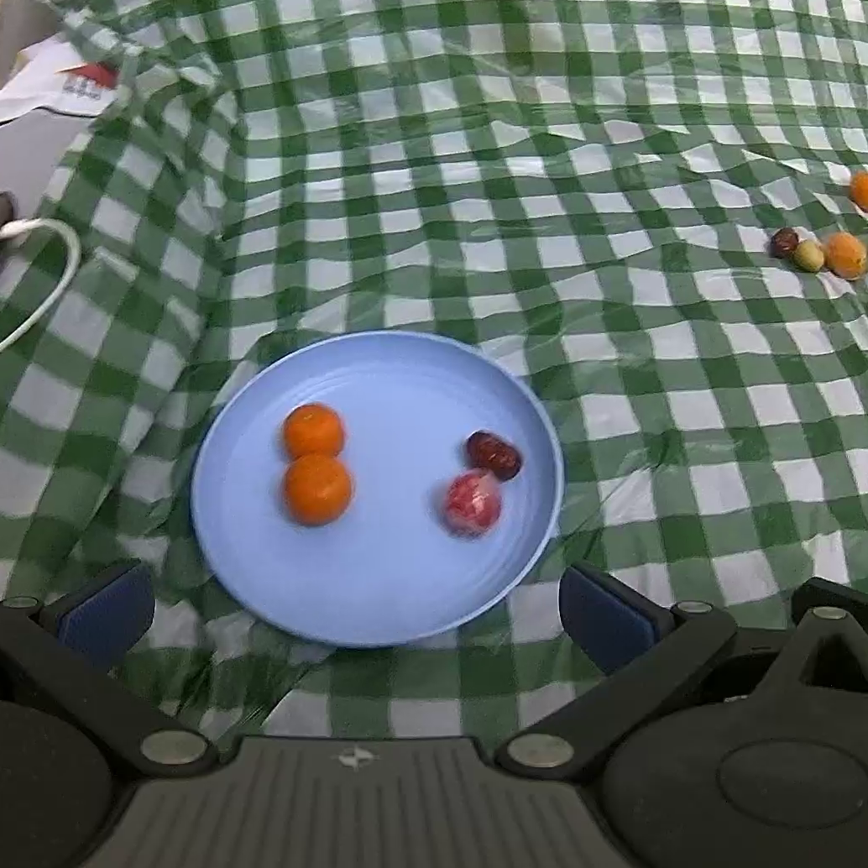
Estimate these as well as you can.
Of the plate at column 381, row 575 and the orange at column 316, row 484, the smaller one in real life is the orange.
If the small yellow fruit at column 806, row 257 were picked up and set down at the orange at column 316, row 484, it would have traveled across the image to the left.
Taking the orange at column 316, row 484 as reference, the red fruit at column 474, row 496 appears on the right side in the photo.
